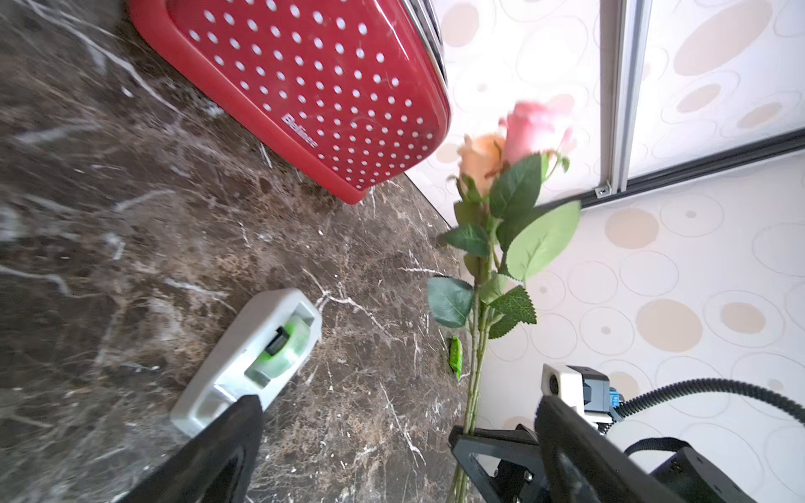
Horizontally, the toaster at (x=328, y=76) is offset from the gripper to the left.
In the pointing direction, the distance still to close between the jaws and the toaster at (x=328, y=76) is 22.7 centimetres.
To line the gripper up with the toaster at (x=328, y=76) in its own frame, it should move 6.2 centimetres to the left and 10.5 centimetres up.
